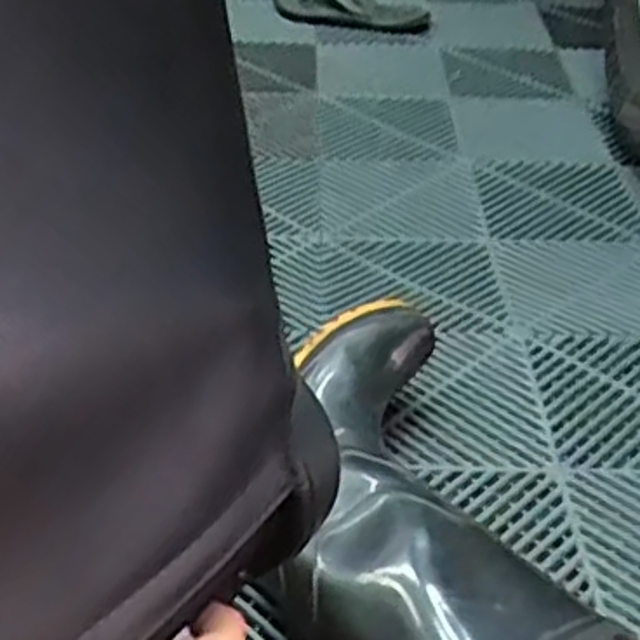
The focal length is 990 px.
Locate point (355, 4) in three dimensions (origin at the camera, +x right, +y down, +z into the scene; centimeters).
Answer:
(5.7, -50.9, 162.4)

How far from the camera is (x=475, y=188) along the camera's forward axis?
48.32 inches

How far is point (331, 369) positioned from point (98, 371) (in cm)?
42.7

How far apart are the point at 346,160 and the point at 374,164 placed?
0.037 metres

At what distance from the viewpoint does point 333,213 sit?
1.156m

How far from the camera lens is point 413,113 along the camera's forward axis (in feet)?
4.427

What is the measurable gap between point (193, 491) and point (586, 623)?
1.065 ft

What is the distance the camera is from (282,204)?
3.809 ft

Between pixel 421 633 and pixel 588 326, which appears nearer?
pixel 421 633

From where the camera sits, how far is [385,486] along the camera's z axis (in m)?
0.724

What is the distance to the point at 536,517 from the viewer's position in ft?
2.621

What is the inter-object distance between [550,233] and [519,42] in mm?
512

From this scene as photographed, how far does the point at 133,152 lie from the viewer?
404 mm

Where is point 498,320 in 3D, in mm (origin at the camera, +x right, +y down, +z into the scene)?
(178, 1, 1003)

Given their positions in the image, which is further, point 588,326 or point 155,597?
point 588,326

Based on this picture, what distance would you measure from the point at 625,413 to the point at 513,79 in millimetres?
717

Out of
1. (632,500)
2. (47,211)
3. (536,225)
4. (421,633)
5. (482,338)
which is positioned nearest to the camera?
(47,211)

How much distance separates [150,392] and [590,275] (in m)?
0.748

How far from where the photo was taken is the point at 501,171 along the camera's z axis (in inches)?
49.01

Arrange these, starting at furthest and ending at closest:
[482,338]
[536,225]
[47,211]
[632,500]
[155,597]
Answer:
1. [536,225]
2. [482,338]
3. [632,500]
4. [155,597]
5. [47,211]

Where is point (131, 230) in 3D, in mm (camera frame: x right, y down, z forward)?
(-77, -36, 403)

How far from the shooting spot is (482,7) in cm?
161.1
